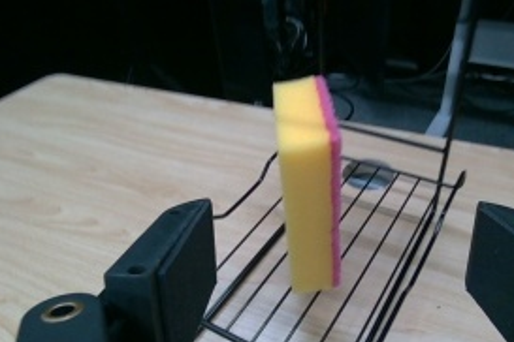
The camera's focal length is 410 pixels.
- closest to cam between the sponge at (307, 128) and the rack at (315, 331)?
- The sponge is closer to the camera.
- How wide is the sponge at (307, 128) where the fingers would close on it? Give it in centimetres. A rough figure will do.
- My estimate is 3 cm.
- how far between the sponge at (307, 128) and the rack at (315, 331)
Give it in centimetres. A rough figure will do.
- Estimated: 14 cm.
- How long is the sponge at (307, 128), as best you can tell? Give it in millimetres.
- 123 mm end to end.
